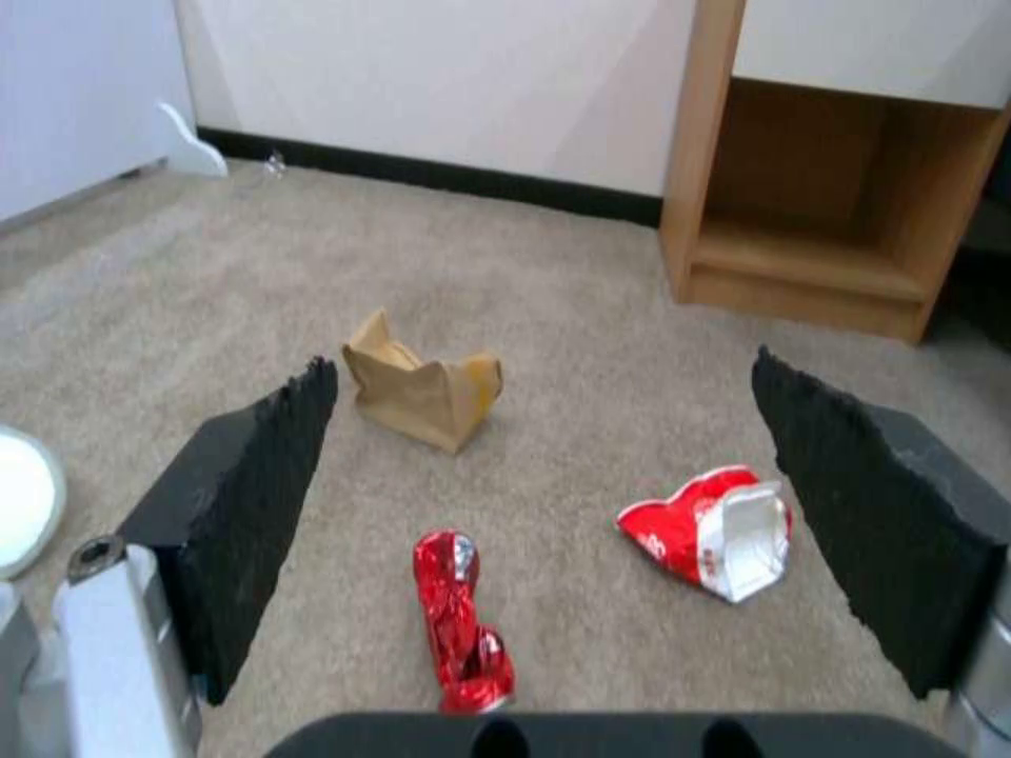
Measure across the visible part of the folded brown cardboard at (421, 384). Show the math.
Actual size ≈ 16.8 cm
Endpoints: (341, 352), (488, 411)
Size in the image = √((488 − 341)² + (411 − 352)²) = 158 px
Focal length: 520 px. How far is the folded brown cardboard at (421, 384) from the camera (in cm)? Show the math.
Distance from the camera = focal length × actual size ÷ size in the image = 520 × 16.8 ÷ 158 = 55.3 cm
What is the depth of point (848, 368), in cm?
78.6
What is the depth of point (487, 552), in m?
0.486
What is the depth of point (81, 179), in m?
0.990
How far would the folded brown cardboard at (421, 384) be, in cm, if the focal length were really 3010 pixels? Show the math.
Distance from the camera = focal length × actual size ÷ size in the image = 3010 × 16.8 ÷ 158 = 320.1 cm
